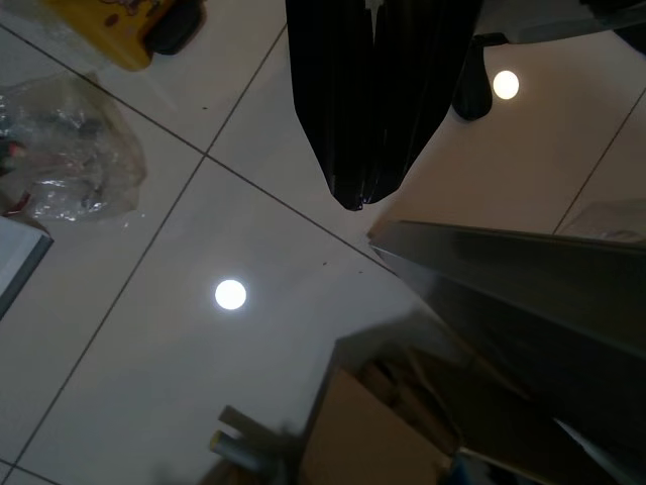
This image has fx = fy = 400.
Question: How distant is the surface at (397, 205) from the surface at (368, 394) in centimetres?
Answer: 30.0 cm.

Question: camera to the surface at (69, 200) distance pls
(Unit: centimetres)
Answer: 49.8 cm.

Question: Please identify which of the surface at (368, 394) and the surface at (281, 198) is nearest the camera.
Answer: The surface at (368, 394).

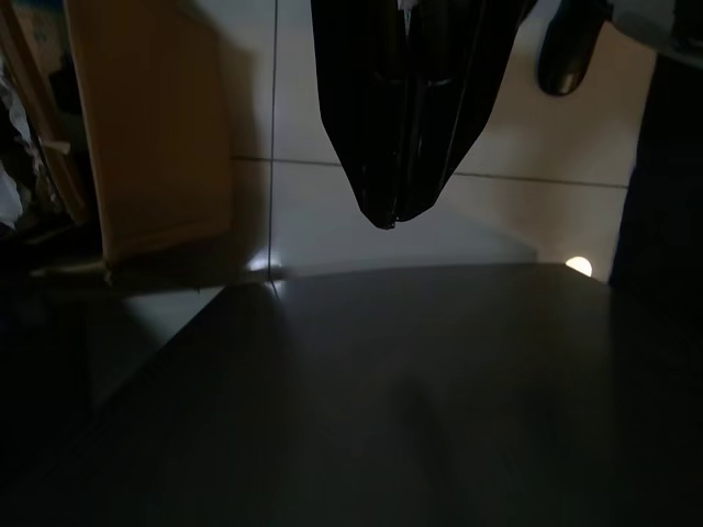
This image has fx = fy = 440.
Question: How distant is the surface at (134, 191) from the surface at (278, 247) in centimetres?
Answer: 30.3 cm.

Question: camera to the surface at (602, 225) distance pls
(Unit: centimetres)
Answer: 64.5 cm.

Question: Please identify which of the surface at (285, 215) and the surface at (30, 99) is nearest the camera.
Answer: The surface at (30, 99).

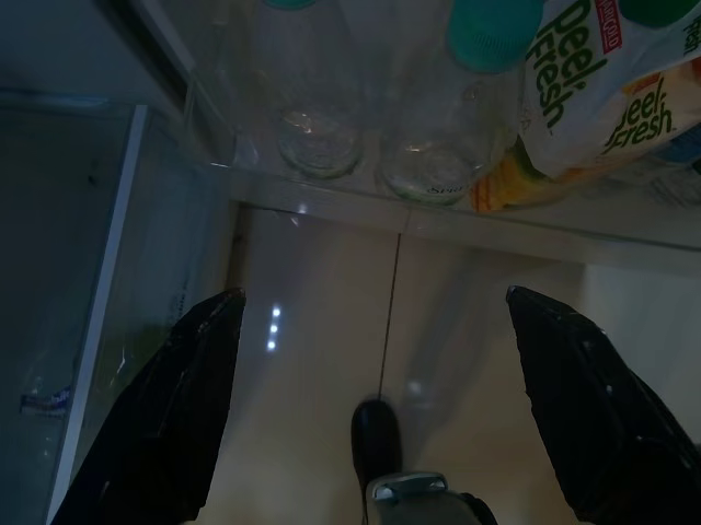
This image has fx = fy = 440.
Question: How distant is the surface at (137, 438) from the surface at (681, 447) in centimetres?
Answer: 8.0 cm.

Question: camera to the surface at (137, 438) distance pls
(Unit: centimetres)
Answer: 6.6 cm.

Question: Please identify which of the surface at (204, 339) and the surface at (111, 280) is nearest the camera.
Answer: The surface at (204, 339).

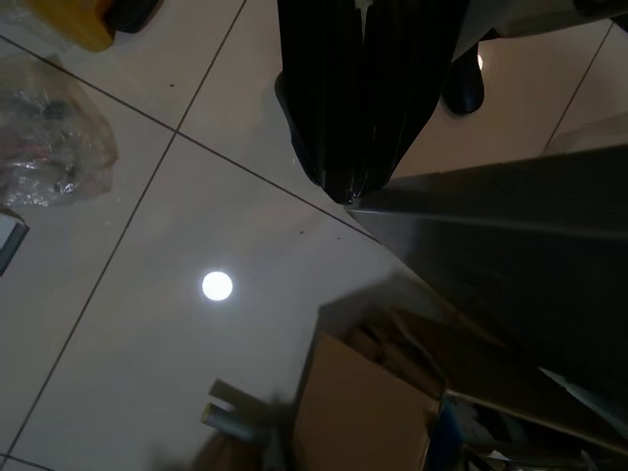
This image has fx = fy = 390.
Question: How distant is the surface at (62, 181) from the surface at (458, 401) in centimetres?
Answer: 52.4 cm.

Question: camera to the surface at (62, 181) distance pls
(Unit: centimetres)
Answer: 49.3 cm.

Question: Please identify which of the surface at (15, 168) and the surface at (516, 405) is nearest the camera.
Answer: The surface at (516, 405).

